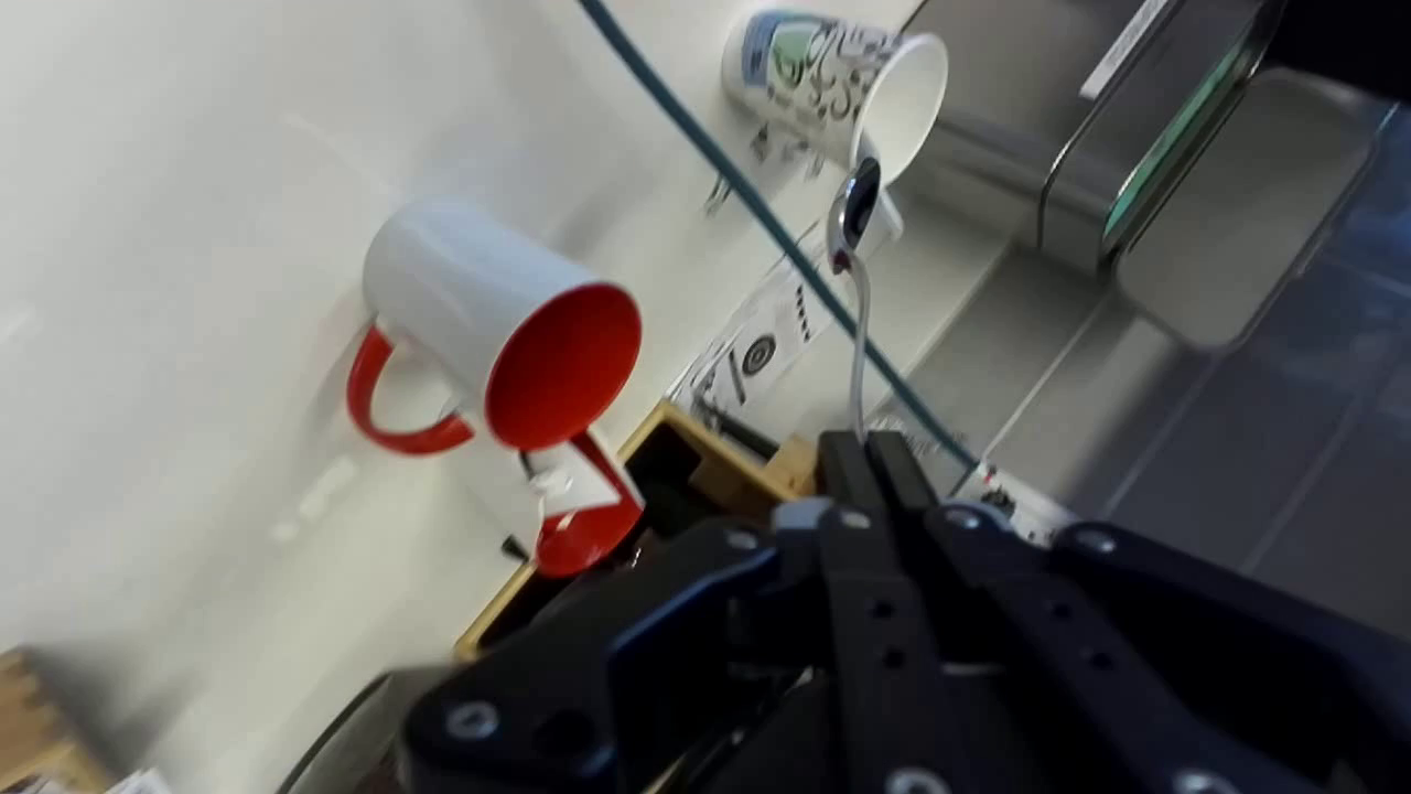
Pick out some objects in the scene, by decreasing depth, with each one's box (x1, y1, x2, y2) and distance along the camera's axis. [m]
1. wooden box: [455, 400, 816, 661], 0.693 m
2. stainless steel appliance: [909, 0, 1389, 348], 0.564 m
3. white and red mug: [346, 200, 642, 455], 0.407 m

